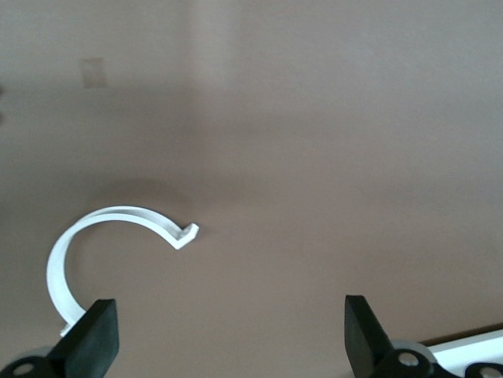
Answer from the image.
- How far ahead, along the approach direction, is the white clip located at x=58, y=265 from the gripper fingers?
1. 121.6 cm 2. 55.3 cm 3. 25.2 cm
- 3
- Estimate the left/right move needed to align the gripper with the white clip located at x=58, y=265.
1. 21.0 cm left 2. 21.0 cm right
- 1
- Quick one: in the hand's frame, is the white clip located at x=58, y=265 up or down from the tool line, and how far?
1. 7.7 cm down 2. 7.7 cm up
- 1
